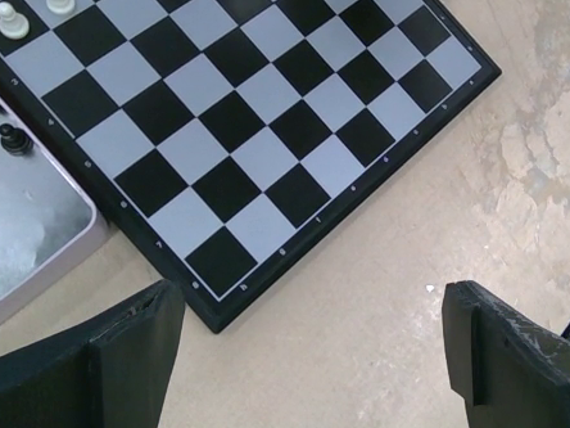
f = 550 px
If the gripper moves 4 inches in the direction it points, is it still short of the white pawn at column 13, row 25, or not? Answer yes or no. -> Yes
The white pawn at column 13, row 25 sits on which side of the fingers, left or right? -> For the white pawn at column 13, row 25, it's left.
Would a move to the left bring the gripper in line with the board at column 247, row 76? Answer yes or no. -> Yes
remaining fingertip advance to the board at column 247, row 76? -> Approx. 223 millimetres.
